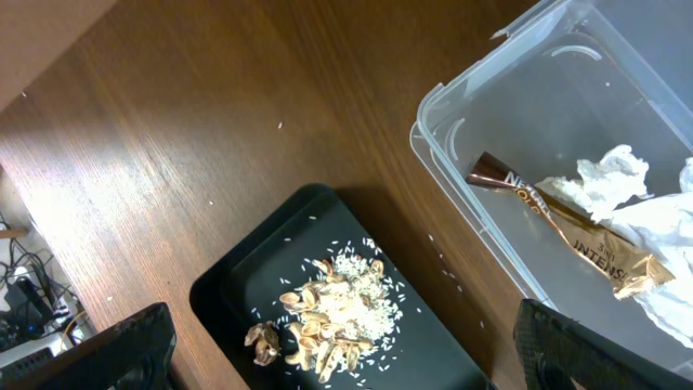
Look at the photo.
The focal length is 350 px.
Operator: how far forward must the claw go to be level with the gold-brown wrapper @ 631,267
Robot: About 15 cm
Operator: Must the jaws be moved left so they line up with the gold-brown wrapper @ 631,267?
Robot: No
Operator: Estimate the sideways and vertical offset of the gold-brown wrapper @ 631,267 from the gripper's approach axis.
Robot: 22 cm to the right / 10 cm down
